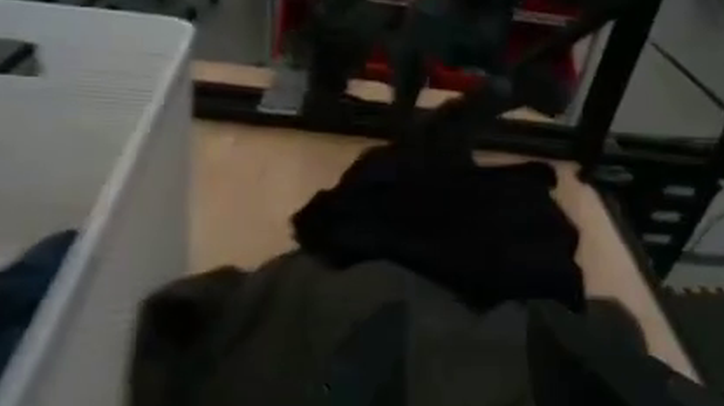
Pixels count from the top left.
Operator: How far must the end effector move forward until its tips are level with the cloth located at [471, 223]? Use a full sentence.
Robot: To be level with the cloth located at [471, 223], the gripper must still advance 0.321 m.
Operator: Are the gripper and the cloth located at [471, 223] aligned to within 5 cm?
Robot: no
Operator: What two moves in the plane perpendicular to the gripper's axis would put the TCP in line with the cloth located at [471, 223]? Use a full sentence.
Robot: Aligning the claw with the cloth located at [471, 223] in gripper coordinates takes 0.029 m to the right and 0.092 m down.
